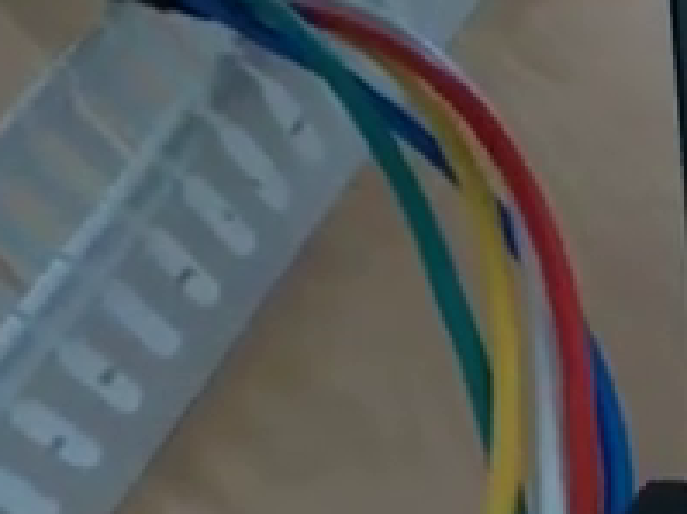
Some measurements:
- Estimate the distance between the camera and the surface at (170, 350). Measure in cm. Tell me briefly.
- Looks like 25.3cm.
- Give an estimate of the distance between the surface at (250, 343) and the surface at (277, 184). Measure in cm. Tell me briefly.
- Roughly 3.7cm in a straight line.
- Find the depth of the surface at (340, 429). Measure in cm. Tell me briefly.
- Approximately 24.2cm.
- What is the distance between the surface at (322, 225) and the surface at (101, 232), measured point to point in cm? Answer in a sentence.
- It's about 6.0cm.
- In terms of depth, which comes first from the camera: the surface at (101, 232) or the surface at (322, 225)? Tell me briefly.
- Should be the surface at (101, 232).
- Can you tell how far the surface at (277, 184) is from the camera in cm? Answer in a sentence.
- I'd estimate 26.6cm.
- Please tell me the depth of the surface at (129, 298) as seen from the camera. Measure in cm. Tell me briefly.
- 24.2cm or so.
- So how far away from us is the surface at (250, 343) in this picture in cm? Answer in a sentence.
- That's 26.7cm.
